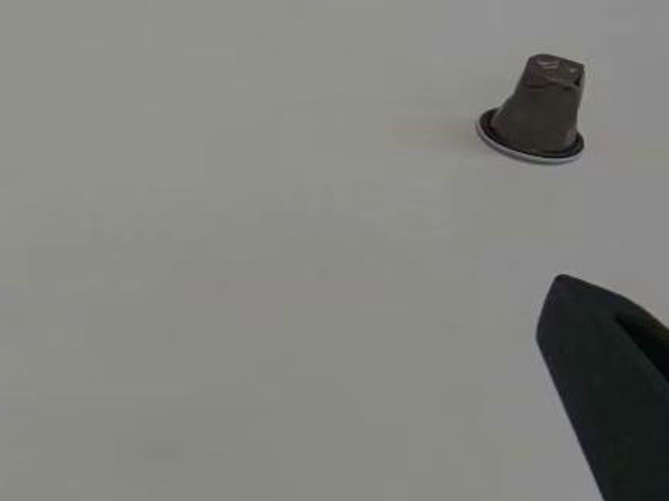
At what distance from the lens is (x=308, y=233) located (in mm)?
354

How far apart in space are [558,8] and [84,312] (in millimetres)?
317

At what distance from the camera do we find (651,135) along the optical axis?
0.441m

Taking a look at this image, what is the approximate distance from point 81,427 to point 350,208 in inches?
5.46

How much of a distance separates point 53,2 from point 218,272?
0.210 metres

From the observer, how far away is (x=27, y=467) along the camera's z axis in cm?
25.6

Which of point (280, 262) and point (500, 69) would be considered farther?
point (500, 69)

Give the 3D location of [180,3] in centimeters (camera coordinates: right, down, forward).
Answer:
(-7.4, -11.7, 48.5)

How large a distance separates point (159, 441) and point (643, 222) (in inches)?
7.96

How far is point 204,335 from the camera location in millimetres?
307

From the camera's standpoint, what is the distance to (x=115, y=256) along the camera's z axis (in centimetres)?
32.9

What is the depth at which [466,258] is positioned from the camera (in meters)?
0.357

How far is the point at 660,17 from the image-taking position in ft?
1.763

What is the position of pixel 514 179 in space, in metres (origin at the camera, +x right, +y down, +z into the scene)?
(0.063, -0.025, 0.402)

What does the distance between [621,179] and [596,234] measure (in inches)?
1.63

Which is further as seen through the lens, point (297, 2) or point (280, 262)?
point (297, 2)

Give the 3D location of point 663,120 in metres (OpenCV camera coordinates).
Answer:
(0.126, -0.051, 0.452)

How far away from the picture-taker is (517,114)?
413 millimetres

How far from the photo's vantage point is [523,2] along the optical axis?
0.533 metres

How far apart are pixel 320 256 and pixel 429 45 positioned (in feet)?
0.562
